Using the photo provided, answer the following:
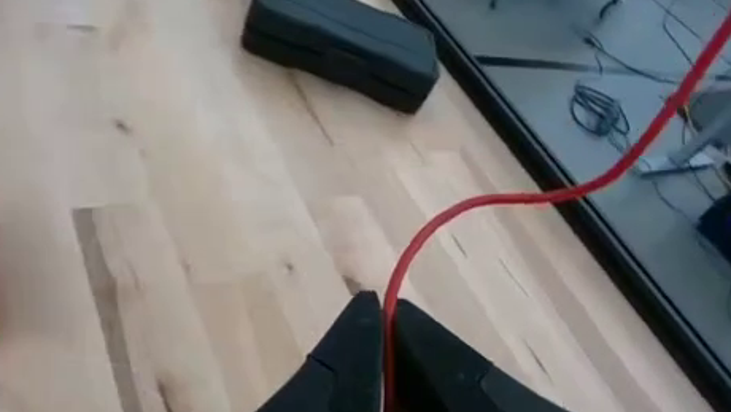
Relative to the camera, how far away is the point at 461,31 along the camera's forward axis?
2.480 metres

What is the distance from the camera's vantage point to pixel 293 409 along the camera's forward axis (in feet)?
0.194

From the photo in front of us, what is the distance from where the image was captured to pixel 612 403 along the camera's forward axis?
0.325 m

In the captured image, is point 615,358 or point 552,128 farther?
point 552,128

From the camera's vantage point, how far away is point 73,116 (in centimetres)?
29.1

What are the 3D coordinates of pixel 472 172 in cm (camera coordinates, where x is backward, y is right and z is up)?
(-42.3, 8.6, 2.6)

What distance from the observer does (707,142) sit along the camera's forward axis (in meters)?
2.507

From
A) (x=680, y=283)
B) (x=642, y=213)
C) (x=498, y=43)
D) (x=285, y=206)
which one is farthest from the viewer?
(x=498, y=43)

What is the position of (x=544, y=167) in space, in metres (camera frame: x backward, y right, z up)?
(-0.447, 0.151, 0.032)

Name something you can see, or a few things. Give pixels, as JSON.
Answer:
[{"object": "thin red cord", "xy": [549, 193]}]

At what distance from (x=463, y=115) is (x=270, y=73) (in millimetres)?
180

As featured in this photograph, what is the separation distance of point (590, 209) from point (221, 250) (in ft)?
0.986

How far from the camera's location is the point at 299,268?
29.0 cm

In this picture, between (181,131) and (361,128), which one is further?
(361,128)

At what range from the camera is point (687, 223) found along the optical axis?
219.5 cm

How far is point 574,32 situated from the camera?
3.113m

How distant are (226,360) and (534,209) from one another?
0.286 metres
